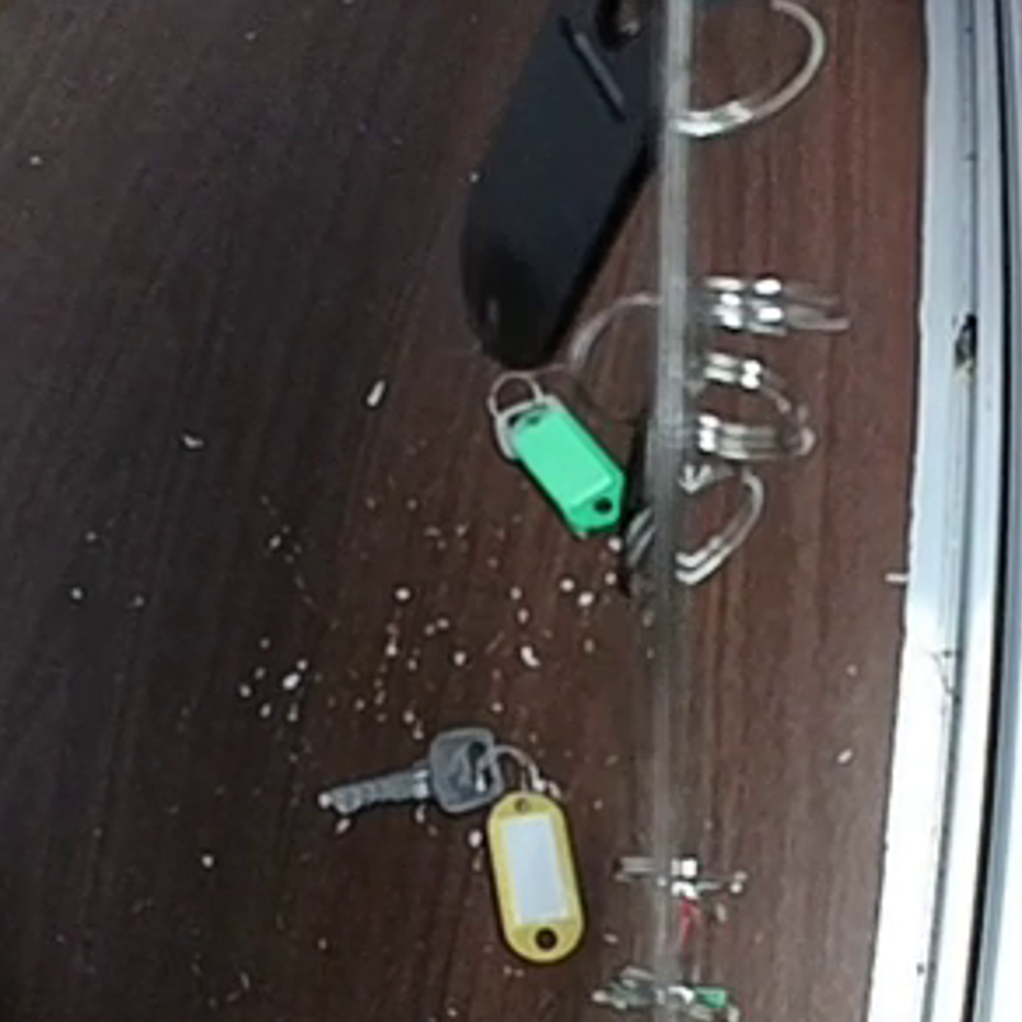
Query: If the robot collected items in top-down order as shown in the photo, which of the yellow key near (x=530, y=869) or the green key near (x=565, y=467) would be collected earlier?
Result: The green key
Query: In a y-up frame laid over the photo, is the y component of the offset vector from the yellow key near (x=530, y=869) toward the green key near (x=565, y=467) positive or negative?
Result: Positive
